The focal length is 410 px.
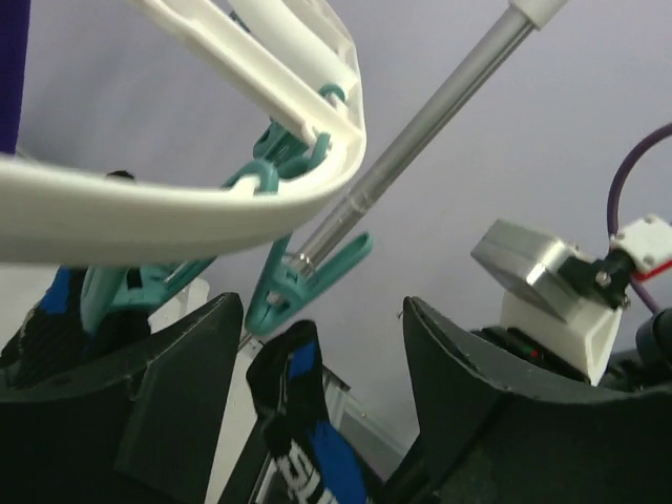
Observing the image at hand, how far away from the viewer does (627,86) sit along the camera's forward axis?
0.45m

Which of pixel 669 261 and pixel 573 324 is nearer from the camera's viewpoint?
pixel 669 261

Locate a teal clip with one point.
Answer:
[305,284]

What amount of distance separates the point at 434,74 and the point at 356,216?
10.01 inches

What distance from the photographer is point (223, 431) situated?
0.52 m

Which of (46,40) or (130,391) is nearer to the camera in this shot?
(130,391)

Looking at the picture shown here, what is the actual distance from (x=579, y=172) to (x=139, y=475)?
547 mm

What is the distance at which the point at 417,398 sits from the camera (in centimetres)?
12.7

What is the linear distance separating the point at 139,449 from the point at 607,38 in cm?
55.8

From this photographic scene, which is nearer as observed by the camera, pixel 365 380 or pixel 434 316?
pixel 434 316

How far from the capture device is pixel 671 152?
0.46 meters

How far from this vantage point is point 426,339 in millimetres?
112

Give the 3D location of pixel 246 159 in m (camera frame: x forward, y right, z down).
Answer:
(0.558, -0.118, -0.132)

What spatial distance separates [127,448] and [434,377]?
70 mm

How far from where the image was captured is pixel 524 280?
0.17m

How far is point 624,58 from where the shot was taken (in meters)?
0.44

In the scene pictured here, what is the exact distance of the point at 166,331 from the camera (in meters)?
0.11

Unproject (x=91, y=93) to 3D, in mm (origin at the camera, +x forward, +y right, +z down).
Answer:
(559, -331, -223)
